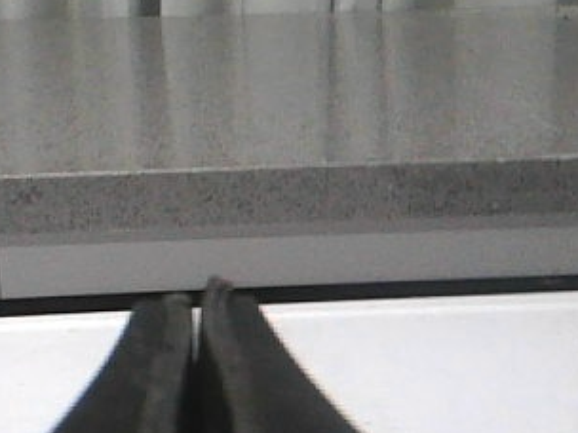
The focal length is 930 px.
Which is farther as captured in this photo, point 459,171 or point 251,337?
point 459,171

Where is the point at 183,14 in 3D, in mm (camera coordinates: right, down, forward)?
(-132, -255, 1152)

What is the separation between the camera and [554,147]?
2.006 feet

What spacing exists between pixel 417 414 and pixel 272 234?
154 mm

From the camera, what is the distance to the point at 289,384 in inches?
3.85

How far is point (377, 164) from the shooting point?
0.58 meters

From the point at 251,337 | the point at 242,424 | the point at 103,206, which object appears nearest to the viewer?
the point at 242,424

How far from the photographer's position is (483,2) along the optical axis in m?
1.24

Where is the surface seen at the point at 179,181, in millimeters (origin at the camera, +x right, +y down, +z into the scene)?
(-67, -21, 566)

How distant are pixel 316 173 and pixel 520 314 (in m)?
0.15

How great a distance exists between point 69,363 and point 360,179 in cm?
20.6

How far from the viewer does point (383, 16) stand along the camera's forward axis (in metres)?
1.13

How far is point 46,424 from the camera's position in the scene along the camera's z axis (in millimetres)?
484

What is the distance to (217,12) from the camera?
46.42 inches

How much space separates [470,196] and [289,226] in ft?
0.37

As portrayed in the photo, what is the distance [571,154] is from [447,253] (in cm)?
9.8

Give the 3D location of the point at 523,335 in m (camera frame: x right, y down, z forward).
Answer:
(0.138, 0.069, 0.581)

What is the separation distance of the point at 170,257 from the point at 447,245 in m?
0.18

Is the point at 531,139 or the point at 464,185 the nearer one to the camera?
the point at 464,185

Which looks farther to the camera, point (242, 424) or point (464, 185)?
point (464, 185)

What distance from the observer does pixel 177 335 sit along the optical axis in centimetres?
11.4

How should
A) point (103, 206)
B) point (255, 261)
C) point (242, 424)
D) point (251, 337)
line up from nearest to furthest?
point (242, 424) → point (251, 337) → point (103, 206) → point (255, 261)

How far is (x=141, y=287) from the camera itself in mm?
602
